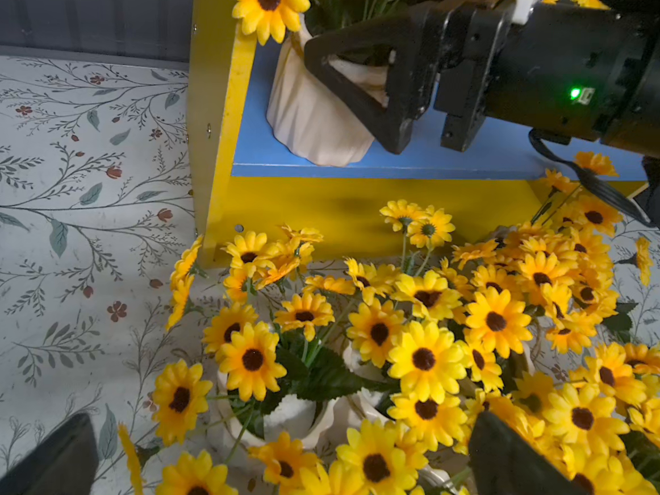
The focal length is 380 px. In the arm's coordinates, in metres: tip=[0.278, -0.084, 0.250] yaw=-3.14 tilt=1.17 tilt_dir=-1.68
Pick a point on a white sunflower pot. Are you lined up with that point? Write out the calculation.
White sunflower pot: at (302, 121)
Spot straight below the gripper: (230, 478)
Offset right in the picture ≈ 0.030 m
Offset up in the picture ≈ 0.195 m
Picture right, in the arm's axes = (cos(yaw), sin(yaw)) = (cos(-3.14), sin(-3.14)) = (-1.000, -0.002)
Picture up, in the arm's axes = (-sin(yaw), cos(yaw)) = (0.002, -1.000)
Move = offset right · picture right + offset up · picture up = 0.030 · (-1.000, -0.002) + 0.195 · (0.002, -1.000) = (-0.030, -0.195) m
New position = tip + move = (0.278, -0.084) + (-0.030, -0.195) = (0.248, -0.279) m
Length of the move = √((-0.030)² + (-0.195)²) = 0.197 m
Lined up (within 0.02 m)? 0.197 ≥ 0.02, so no
